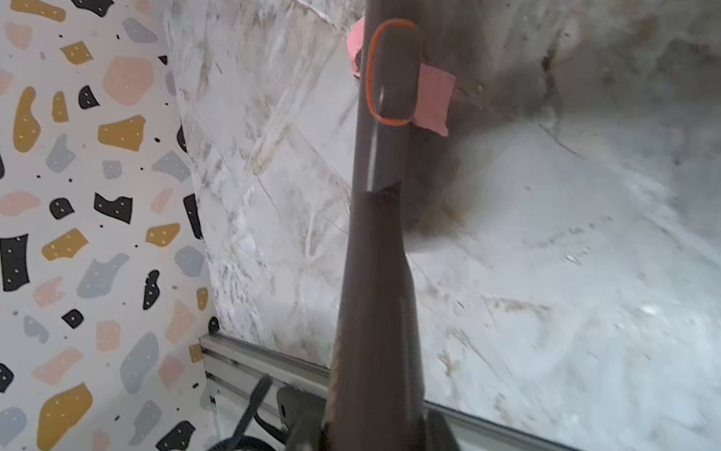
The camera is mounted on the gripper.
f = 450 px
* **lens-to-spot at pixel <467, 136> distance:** 215 mm
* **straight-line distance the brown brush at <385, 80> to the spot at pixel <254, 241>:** 309 mm
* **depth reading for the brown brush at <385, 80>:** 135 mm
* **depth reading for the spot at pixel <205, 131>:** 466 mm
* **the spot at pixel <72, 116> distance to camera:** 515 mm
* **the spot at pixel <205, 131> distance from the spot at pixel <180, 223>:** 162 mm
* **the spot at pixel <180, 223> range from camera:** 583 mm
